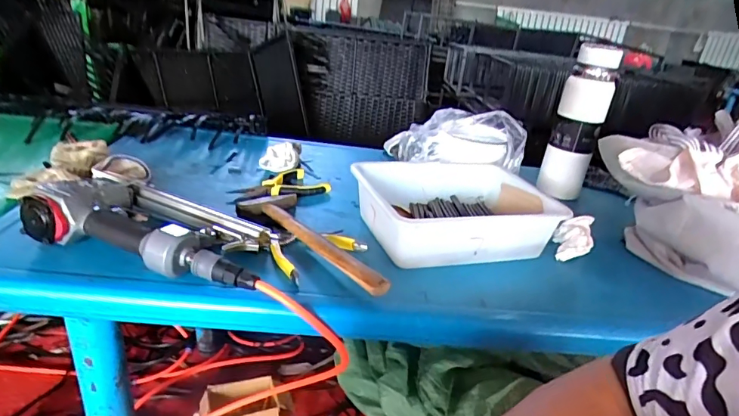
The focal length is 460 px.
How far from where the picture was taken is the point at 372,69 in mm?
2121

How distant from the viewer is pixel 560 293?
0.595 metres

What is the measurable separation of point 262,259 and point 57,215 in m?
0.226

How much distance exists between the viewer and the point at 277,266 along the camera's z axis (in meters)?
0.561

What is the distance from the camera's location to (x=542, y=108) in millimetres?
1667

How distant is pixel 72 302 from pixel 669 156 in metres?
0.834

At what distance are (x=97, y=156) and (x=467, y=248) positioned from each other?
22.76 inches

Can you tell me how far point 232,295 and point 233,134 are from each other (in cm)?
53.8

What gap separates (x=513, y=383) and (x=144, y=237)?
718mm

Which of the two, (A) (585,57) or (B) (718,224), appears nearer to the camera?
(B) (718,224)

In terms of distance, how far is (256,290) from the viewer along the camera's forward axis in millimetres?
485

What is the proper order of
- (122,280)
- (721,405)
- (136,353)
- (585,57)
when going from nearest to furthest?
(721,405) → (122,280) → (585,57) → (136,353)

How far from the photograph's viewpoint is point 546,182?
90.7cm

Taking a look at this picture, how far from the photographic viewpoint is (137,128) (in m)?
0.904

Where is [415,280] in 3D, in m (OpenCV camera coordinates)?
(0.057, 0.090, 0.571)

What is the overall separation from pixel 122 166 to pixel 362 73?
150.5 centimetres

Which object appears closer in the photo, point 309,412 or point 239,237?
point 239,237

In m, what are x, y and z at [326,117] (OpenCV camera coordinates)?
(-0.195, -0.413, 2.113)

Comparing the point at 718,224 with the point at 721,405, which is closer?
the point at 721,405

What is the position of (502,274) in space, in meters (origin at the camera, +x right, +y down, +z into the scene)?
(0.183, 0.091, 0.634)

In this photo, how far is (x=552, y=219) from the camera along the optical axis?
63.3 centimetres

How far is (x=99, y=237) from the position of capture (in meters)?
0.522

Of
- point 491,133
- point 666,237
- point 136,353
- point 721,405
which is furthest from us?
point 136,353
